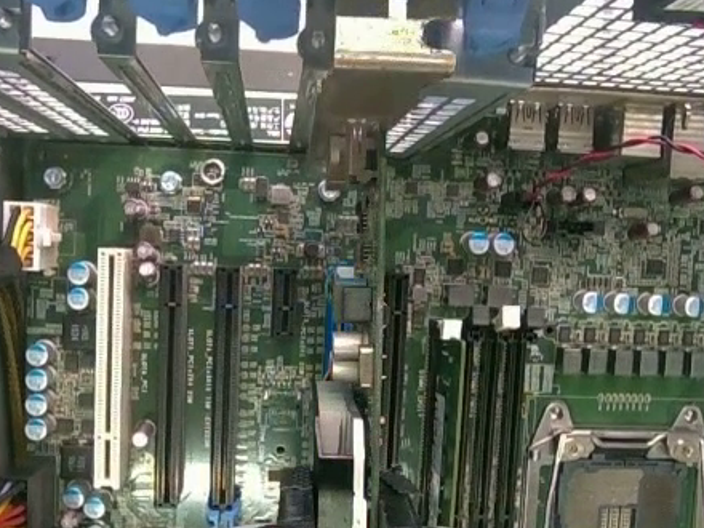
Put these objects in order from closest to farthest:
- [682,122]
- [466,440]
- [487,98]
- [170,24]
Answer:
[170,24] < [487,98] < [682,122] < [466,440]

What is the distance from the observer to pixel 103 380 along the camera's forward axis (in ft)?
0.713

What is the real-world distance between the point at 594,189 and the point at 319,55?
0.518ft

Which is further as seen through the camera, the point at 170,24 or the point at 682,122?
the point at 682,122

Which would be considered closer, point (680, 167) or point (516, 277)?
point (680, 167)

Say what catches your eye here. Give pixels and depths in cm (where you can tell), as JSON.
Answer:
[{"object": "gpu", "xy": [340, 447]}, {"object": "empty CPU socket", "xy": [621, 485], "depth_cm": 25.2}, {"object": "motherboard", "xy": [236, 381], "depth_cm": 23.3}]

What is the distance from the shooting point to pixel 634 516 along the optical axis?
0.831ft

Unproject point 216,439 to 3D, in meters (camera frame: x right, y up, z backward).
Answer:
(-0.051, -0.066, -0.233)

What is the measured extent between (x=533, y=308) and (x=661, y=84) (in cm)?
8.2

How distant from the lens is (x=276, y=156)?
234 mm

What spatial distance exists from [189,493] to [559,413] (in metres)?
0.146

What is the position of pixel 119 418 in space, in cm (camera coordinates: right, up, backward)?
(-8.3, -5.5, -21.7)

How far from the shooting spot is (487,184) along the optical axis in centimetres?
23.6

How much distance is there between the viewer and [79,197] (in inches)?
8.88

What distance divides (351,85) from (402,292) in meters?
0.109

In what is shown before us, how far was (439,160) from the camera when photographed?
0.242 m

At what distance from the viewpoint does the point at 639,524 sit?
9.98 inches

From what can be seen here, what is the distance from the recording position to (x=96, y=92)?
0.158 metres
